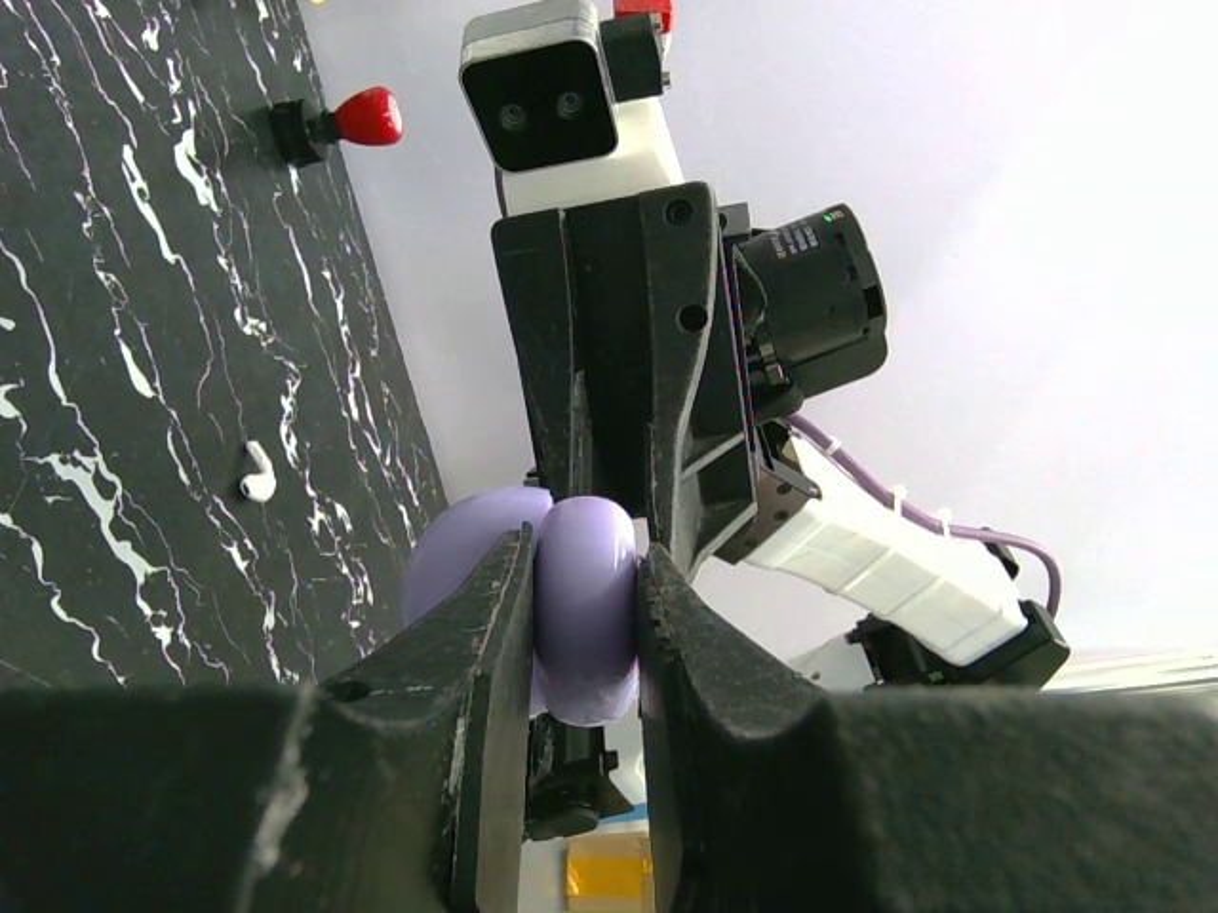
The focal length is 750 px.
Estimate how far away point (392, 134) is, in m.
0.486
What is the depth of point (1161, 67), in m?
0.591
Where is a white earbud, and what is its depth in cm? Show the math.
Position in the image: (259, 484)
Edge pixels: (257, 444), (257, 501)
Size in the image = 501 - 444 = 57 px
Real size ≈ 3.0 cm
Distance = focal length · real size / size in the image = 750 · 3.0 / 57 = 39.5 cm
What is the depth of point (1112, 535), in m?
0.785
